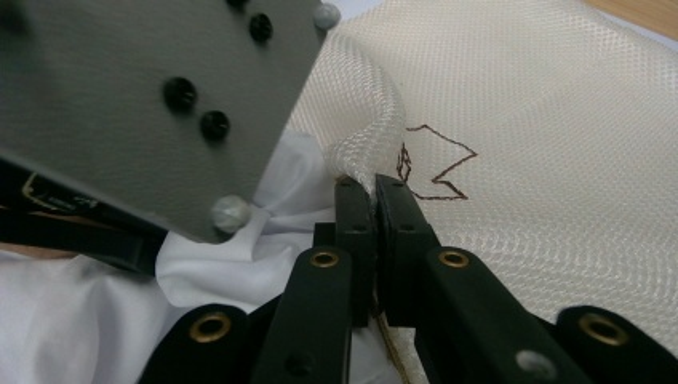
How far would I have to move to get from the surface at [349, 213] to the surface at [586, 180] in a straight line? 18.2 centimetres.
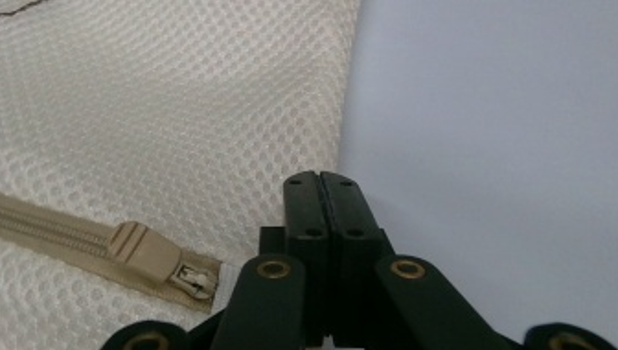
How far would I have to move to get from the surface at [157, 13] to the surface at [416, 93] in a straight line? 12.5 centimetres.
